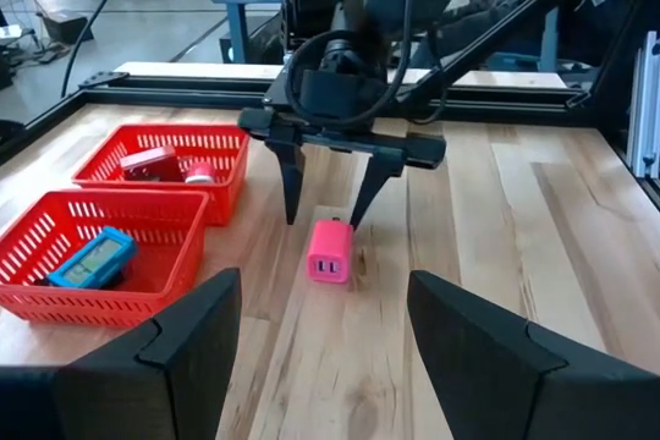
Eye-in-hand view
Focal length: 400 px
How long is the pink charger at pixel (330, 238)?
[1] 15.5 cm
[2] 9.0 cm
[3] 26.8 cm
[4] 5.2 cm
4

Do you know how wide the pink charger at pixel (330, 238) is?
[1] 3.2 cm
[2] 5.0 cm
1

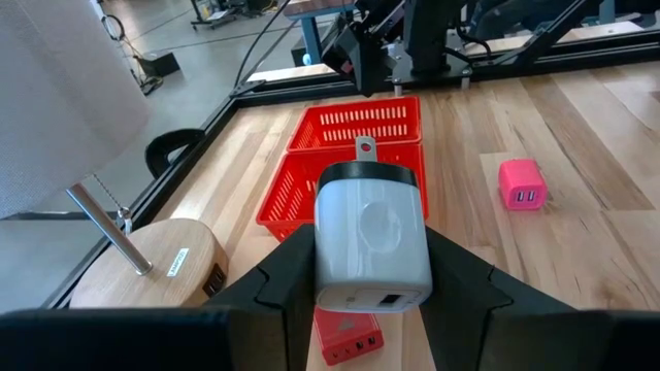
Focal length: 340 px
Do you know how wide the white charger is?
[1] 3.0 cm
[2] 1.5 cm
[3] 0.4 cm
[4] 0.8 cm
1

